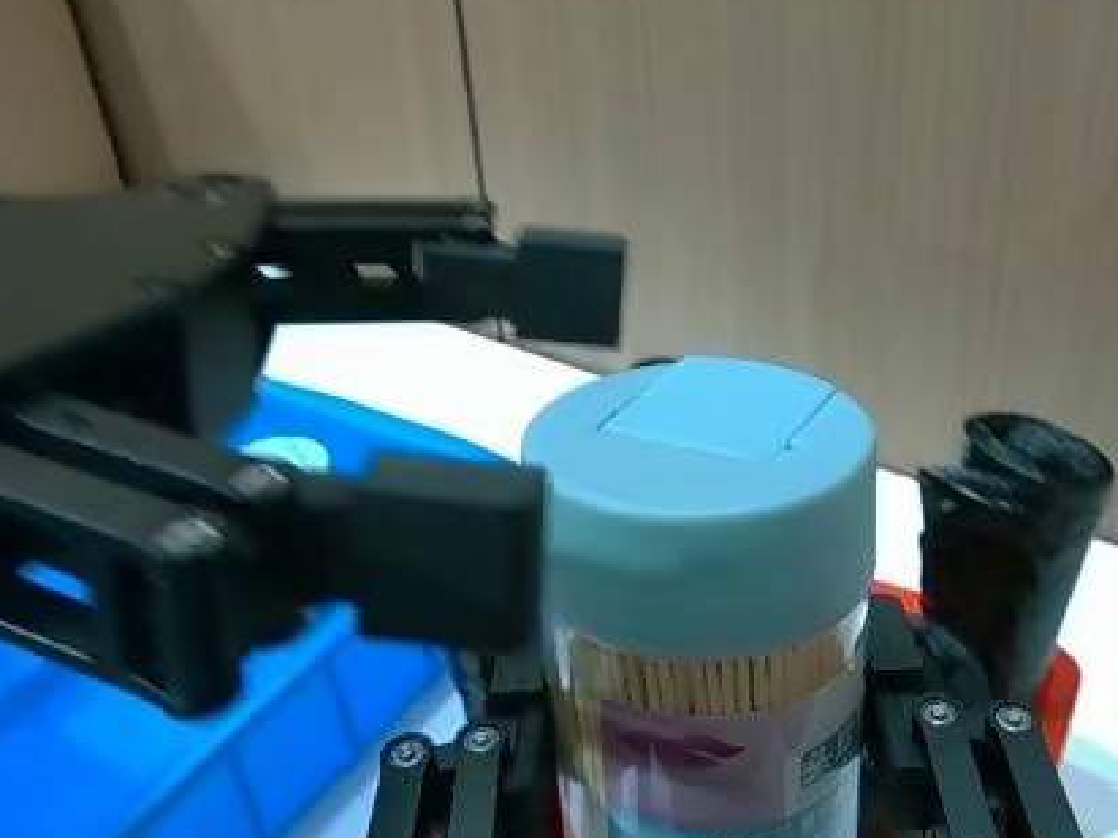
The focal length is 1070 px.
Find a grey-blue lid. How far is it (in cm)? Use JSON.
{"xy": [712, 524], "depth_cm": 11.6}
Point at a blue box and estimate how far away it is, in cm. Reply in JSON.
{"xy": [61, 776], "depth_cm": 42.3}
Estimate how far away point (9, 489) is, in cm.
10.0
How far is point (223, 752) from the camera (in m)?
0.355
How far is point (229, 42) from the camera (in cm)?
75.3
